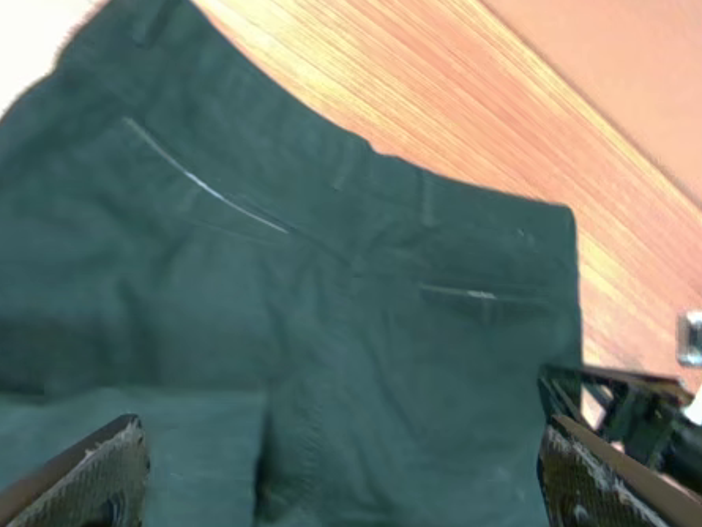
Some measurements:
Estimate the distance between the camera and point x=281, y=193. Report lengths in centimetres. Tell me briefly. Around 37.2 cm.
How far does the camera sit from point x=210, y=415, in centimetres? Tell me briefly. Looks like 32.4 cm.
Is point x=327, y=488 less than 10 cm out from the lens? nope
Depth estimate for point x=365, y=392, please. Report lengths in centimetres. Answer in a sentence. It's 37.6 cm away.
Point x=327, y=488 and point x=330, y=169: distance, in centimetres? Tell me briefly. ~23.0 cm
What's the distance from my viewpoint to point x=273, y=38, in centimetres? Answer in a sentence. That's 38.9 cm.
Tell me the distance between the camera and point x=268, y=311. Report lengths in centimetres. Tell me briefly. Estimated at 35.4 cm.
